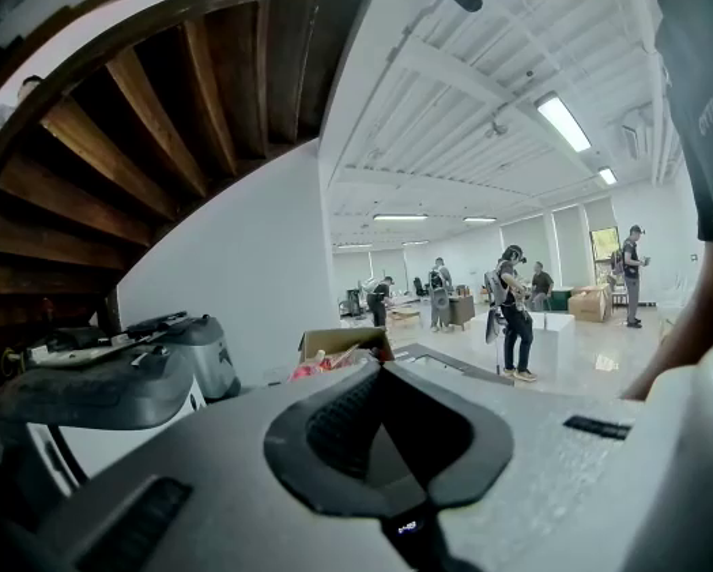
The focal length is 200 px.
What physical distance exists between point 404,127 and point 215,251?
2.047 meters

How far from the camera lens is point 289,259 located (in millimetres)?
1641

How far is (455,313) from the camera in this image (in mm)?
3980

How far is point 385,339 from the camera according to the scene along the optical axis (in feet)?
4.516

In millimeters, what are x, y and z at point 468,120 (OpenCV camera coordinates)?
(1090, -1621, 1462)

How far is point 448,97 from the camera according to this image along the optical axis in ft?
3.962

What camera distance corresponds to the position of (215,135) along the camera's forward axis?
869mm

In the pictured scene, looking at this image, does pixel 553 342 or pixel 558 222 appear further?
pixel 558 222

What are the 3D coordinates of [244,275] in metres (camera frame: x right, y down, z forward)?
(-0.870, -0.065, 1.508)

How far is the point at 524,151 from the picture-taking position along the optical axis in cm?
186.6

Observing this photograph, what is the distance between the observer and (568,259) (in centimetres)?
348.8

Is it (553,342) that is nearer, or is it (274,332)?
(274,332)

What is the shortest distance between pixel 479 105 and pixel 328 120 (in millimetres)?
1392

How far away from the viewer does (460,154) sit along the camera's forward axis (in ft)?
6.925

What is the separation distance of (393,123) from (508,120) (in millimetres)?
1058

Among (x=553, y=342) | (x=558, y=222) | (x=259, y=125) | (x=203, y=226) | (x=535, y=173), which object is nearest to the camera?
(x=259, y=125)

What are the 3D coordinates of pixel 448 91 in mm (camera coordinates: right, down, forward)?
(729, -1581, 1147)

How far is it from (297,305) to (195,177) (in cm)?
119.9

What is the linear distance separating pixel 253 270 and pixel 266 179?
2.482 feet

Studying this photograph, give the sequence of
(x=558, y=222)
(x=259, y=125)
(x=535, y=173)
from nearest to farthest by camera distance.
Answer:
1. (x=259, y=125)
2. (x=535, y=173)
3. (x=558, y=222)

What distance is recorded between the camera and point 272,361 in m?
1.616

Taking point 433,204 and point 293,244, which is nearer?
point 293,244

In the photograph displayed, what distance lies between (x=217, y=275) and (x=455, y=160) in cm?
298.0
